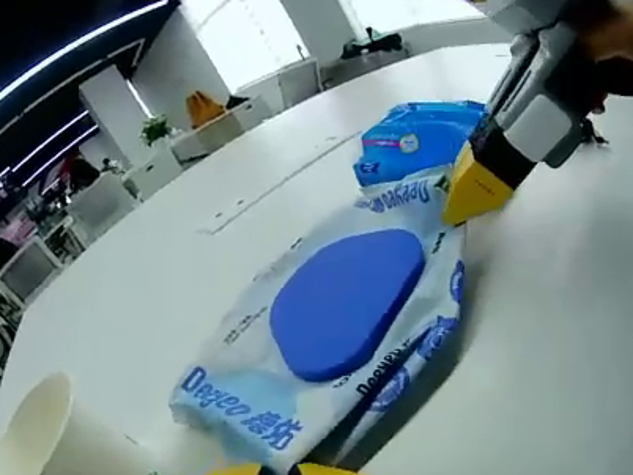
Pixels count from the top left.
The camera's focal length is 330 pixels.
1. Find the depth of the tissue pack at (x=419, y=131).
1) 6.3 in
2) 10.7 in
2)
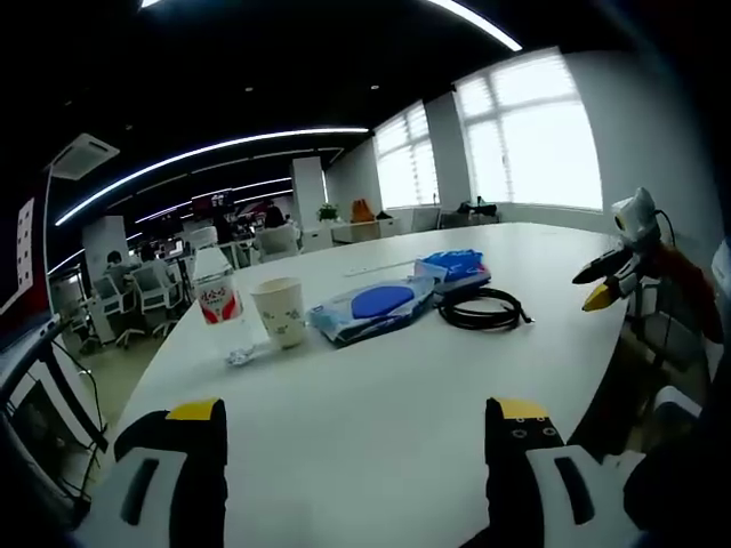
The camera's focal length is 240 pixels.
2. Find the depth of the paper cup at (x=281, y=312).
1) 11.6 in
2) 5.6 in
1)
